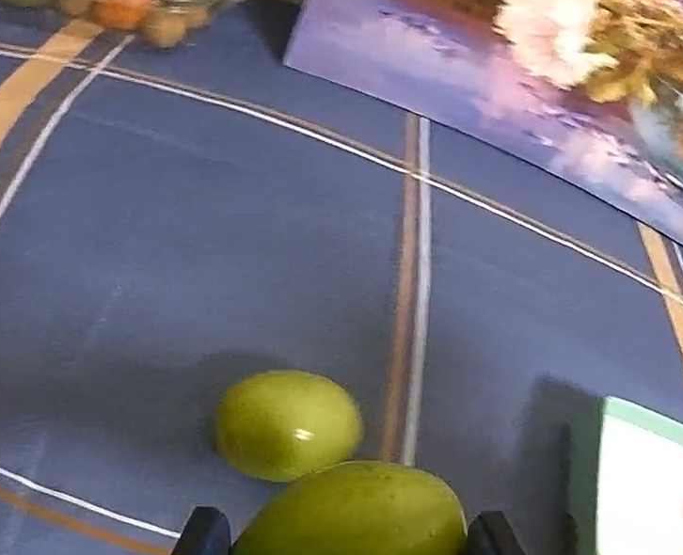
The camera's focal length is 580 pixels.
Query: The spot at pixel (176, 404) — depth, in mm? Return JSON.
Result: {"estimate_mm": 204}
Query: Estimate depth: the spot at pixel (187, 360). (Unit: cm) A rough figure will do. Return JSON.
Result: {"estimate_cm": 22}
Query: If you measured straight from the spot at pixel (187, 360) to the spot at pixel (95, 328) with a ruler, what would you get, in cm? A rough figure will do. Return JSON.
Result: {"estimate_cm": 4}
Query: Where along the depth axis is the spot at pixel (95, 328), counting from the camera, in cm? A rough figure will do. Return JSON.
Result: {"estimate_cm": 21}
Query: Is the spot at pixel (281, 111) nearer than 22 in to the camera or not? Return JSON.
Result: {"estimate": true}
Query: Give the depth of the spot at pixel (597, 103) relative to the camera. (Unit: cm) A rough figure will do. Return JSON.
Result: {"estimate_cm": 36}
